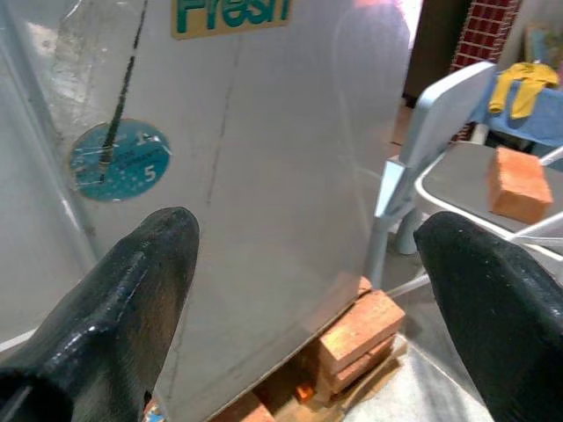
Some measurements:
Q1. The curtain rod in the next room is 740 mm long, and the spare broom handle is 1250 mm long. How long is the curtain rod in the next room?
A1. 740 mm

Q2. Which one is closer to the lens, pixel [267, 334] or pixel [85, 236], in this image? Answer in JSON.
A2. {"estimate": "pixel [85, 236]"}

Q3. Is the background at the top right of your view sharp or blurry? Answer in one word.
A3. Blurry

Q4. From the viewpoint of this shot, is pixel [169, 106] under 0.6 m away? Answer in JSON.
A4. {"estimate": true}

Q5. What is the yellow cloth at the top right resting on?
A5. The yellow cloth is resting on something blue.

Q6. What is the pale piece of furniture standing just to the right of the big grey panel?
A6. A plastic chair

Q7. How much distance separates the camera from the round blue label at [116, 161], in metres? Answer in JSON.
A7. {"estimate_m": 0.260}

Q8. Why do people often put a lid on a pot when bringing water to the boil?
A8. A lid traps heat and steam, so the water boils sooner.

